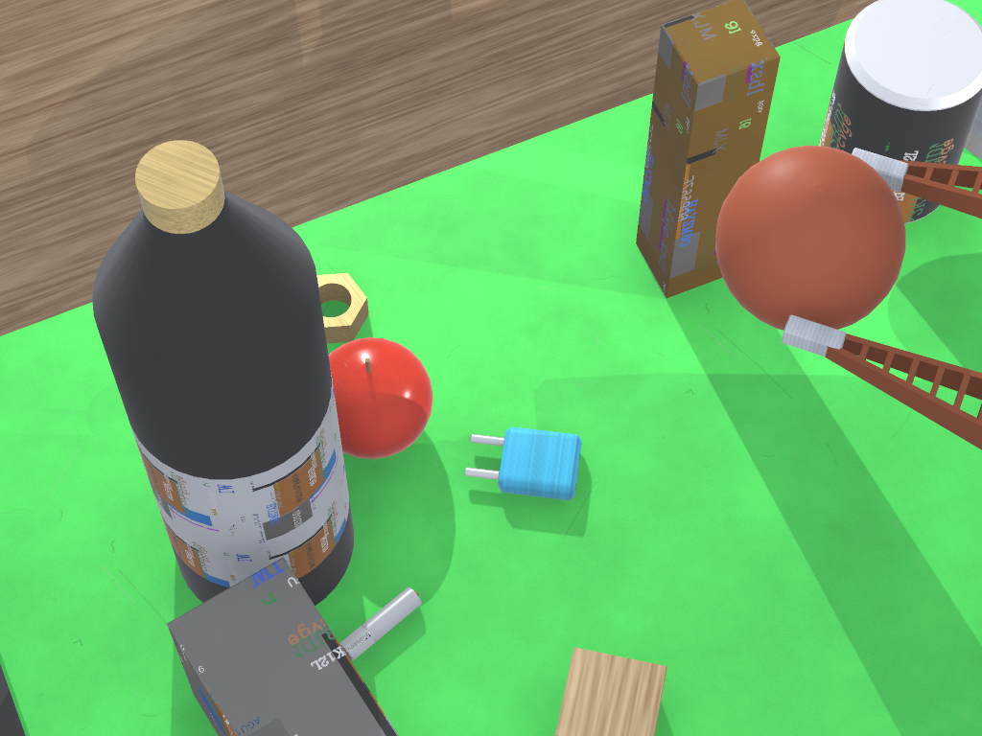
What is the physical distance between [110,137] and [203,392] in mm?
590

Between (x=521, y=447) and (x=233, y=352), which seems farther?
(x=521, y=447)

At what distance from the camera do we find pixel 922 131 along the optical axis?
3.225 feet

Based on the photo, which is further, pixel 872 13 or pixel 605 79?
pixel 605 79

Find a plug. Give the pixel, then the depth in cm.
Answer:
(534, 463), 97.4 cm

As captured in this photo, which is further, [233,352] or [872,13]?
[872,13]

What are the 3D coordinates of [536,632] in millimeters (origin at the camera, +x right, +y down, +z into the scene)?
(22, 127, 945)

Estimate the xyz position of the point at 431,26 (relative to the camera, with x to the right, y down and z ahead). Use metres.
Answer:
(-0.041, -0.235, 1.347)

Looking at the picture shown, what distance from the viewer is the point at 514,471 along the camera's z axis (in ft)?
3.19

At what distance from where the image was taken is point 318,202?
1.46m

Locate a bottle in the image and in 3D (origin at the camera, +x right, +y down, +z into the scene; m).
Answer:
(226, 379), at (-0.100, 0.004, 0.744)

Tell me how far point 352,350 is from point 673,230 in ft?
0.57

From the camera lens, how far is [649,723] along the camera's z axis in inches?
34.52

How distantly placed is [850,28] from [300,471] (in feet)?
1.23

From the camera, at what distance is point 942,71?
0.97 meters

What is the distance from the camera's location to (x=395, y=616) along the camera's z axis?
3.079 feet

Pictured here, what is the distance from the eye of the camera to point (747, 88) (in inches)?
35.37

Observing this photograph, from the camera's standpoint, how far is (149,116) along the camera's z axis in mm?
1296

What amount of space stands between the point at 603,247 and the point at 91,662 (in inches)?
13.59
